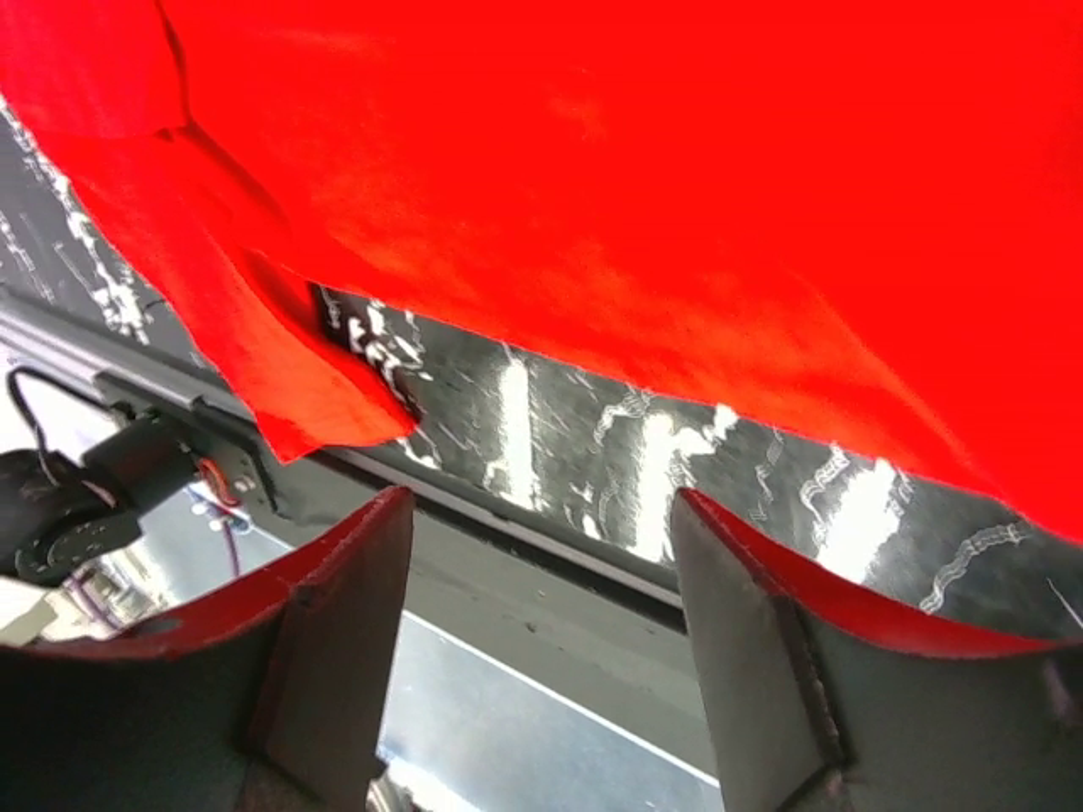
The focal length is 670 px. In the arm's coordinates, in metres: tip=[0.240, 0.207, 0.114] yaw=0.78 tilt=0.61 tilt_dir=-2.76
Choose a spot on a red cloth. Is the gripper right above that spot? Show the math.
Red cloth: at (784, 212)
Going straight down, the gripper lands at: (708, 314)
Gap right in the picture ≈ 0.018 m
Gap up in the picture ≈ 0.038 m
Picture right, in the arm's axes = (cos(yaw), sin(yaw)) = (cos(0.78), sin(0.78)) = (0.711, 0.703)
Picture up, in the arm's axes = (-sin(yaw), cos(yaw)) = (-0.703, 0.711)
Move = gap right * picture right + gap up * picture up = 0.018 * (0.711, 0.703) + 0.038 * (-0.703, 0.711) = (-0.014, 0.040) m
Target = tip + move = (0.240, 0.207) + (-0.014, 0.040) = (0.226, 0.247) m
Distance to move = sqrt((-0.014)^2 + 0.040^2) = 0.042 m
Lined up (within 0.02 m)? 0.042 >= 0.02, so no
